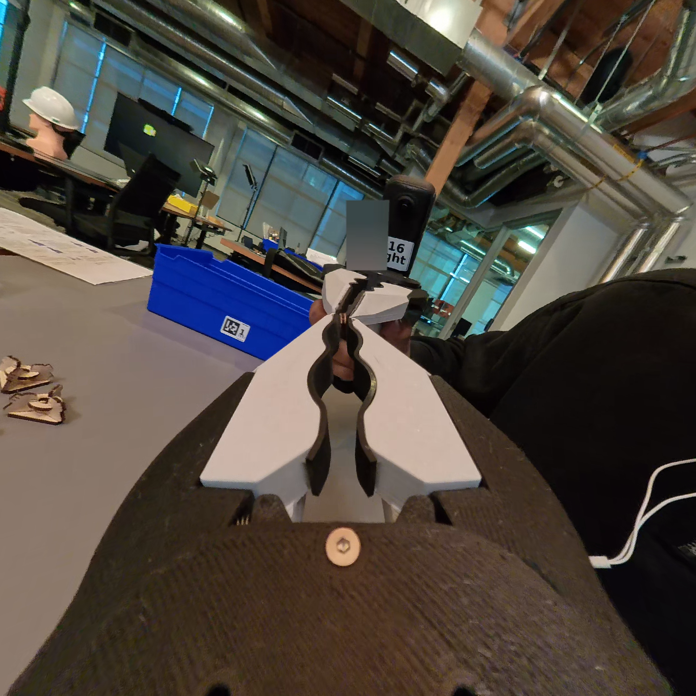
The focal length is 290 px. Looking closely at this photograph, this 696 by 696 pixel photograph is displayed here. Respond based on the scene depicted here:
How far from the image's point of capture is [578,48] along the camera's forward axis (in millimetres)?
2468

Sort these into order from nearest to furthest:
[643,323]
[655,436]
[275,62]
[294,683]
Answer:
[294,683], [655,436], [643,323], [275,62]

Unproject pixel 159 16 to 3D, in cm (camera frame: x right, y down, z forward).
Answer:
(-251.8, -441.9, 389.7)

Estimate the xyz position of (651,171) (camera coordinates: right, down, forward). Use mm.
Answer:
(2283, -1330, 2198)

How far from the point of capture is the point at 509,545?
0.054 meters

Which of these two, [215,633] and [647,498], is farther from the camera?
[647,498]

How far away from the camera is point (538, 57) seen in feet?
8.088

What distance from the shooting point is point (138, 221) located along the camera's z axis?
6.638ft

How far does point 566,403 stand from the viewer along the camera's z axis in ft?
0.926

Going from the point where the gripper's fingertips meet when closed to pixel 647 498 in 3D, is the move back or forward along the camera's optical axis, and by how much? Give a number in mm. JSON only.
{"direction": "forward", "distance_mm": 46}

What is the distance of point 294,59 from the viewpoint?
3707 millimetres

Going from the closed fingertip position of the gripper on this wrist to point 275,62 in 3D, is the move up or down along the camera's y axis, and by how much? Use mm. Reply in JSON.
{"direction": "up", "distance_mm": 3570}

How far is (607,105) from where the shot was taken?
82.09 inches

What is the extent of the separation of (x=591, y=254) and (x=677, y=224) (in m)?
0.577

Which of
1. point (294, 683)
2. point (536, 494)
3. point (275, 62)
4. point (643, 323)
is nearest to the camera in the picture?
point (294, 683)

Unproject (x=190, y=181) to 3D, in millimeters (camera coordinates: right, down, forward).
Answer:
(-2682, -2849, 4983)

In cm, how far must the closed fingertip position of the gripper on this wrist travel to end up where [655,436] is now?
25.3

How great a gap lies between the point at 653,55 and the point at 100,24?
755.6 centimetres

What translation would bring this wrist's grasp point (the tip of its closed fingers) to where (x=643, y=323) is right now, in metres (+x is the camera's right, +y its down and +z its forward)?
(0.277, -0.008, 0.120)

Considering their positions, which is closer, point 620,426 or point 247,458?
point 247,458

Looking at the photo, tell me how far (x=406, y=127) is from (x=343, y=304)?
14.402 ft

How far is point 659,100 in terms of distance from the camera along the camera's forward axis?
5.839 ft

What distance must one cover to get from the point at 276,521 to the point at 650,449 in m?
0.290

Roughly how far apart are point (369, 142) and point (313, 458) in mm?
5497

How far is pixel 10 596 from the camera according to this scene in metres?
0.125

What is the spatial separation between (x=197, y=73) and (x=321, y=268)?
5.193 metres

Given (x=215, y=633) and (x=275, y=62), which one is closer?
(x=215, y=633)
